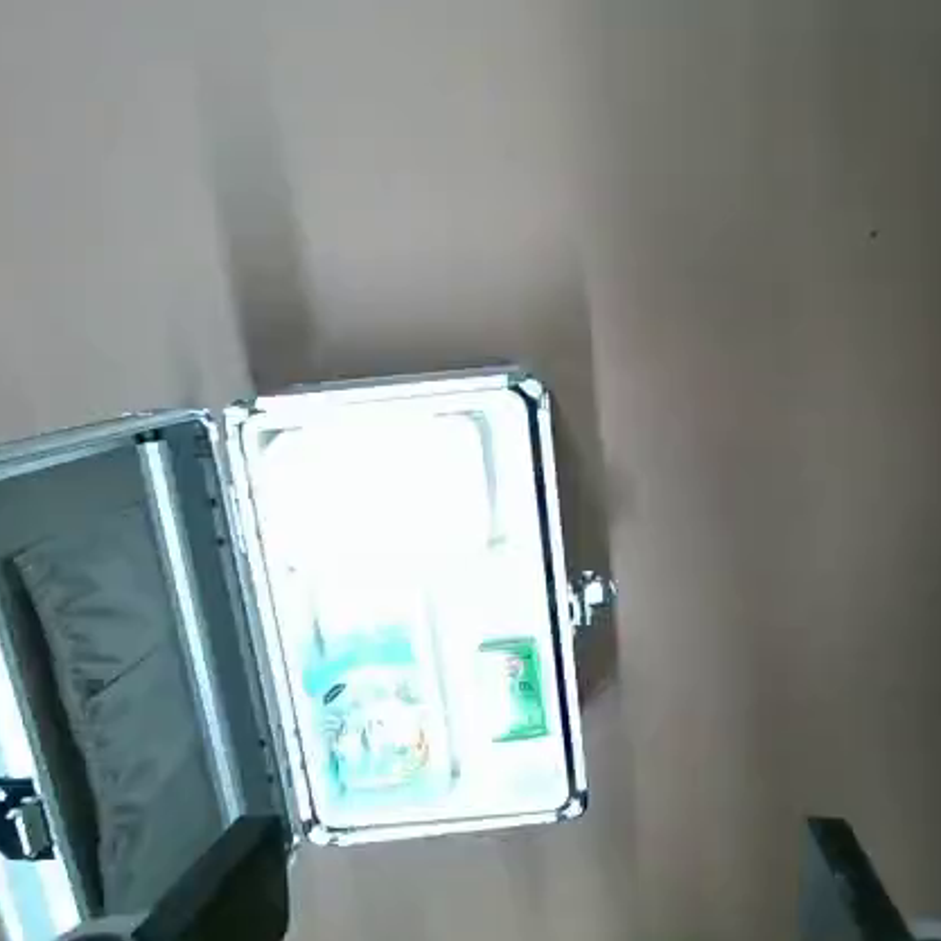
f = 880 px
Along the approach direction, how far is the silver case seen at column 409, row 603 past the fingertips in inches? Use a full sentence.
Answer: Along the tool axis, the silver case seen at column 409, row 603 sits beyond the tool tip by 13.1 inches.
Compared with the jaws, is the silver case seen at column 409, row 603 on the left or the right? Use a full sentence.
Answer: Compared with the jaws, the silver case seen at column 409, row 603 is off to the left.
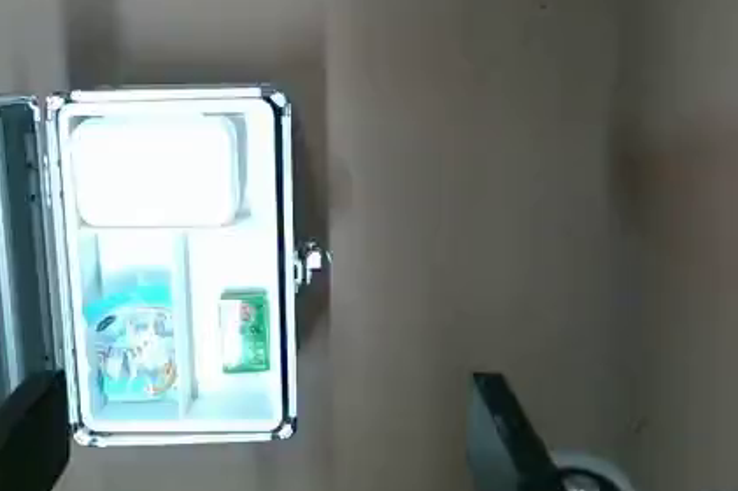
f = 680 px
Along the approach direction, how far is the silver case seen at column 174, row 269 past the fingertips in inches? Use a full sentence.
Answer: Along the tool axis, the silver case seen at column 174, row 269 sits beyond the tool tip by 13.1 inches.
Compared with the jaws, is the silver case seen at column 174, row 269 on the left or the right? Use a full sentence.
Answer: Compared with the jaws, the silver case seen at column 174, row 269 is off to the left.
